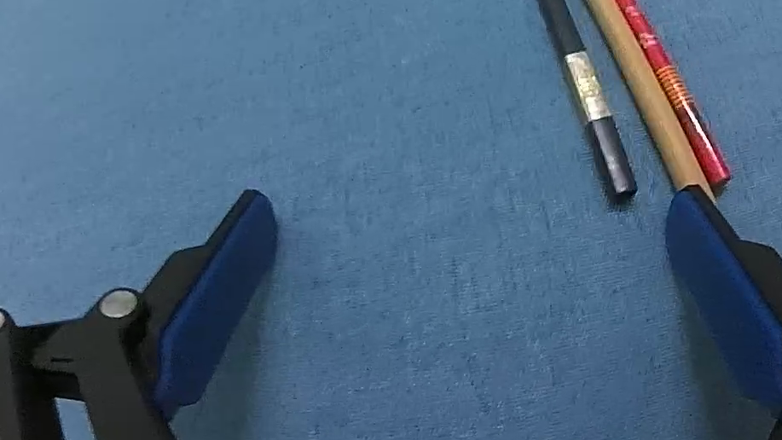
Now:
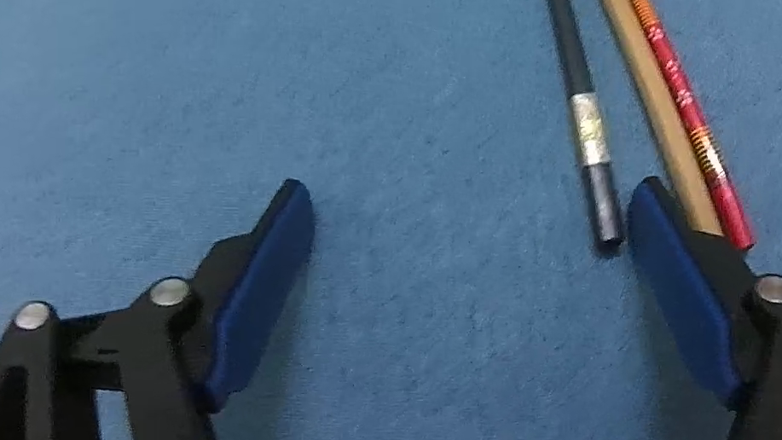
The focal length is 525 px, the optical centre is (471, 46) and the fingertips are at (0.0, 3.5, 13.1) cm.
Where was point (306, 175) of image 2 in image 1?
[283, 144]
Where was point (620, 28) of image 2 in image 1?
out of view
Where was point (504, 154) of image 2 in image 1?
[475, 107]
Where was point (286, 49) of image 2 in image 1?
[258, 32]
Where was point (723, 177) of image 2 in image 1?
[694, 114]
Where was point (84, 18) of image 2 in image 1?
[62, 22]
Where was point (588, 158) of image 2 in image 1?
[590, 114]
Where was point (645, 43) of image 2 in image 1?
out of view
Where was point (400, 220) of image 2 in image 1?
[376, 180]
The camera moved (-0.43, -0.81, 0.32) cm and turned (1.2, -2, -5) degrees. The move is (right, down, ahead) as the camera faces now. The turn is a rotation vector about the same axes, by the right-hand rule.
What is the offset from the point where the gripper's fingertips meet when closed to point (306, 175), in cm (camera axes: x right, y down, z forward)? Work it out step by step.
Same point in image 1: (283, 144)
Lens distortion: small
With the camera's turn undone = (283, 144) rotated by (-1.2, 2, 5) degrees = (295, 138)
Shift in y = 138 − 175 = -37 px
Pixels from centre = 138 − 46 = 92 px
Depth = (focal length × move down − pixels from centre × move ahead) ÷ shift = (525 × (-0.81) − 92 × 0.32) ÷ (-37) = (-425.25 − 29.44) ÷ (-37) = -454.69 ÷ (-37) = 12.3 cm
Right of the camera ≈ -4.1 cm
Down from the camera ≈ 3.2 cm
Offset = (right, down, depth) − fingertips = (-4.1, 3.2, 12.3) − (0.0, 3.5, 13.1) = (-4.1, -0.3, -0.8) cm
Would closing now pinch that exact spot? maybe
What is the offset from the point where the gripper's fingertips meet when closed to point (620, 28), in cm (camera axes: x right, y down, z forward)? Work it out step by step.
Same point in image 1: out of view, so can't triangulate
Depth ≈ 15.0 cm
Right of the camera = (x − centre x) × depth ÷ focal length = (620 − 471) × 15.0 ÷ 525 = 4.3 cm
Down from the camera = (y − centre y) × depth ÷ focal length = (28 − 46) × 15.0 ÷ 525 = -0.5 cm
Offset = (right, down, depth) − fingertips = (4.3, -0.5, 15.0) − (0.0, 3.5, 13.1) = (4.3, -4.0, 1.9) cm
Would closing now pinch that exact spot? no
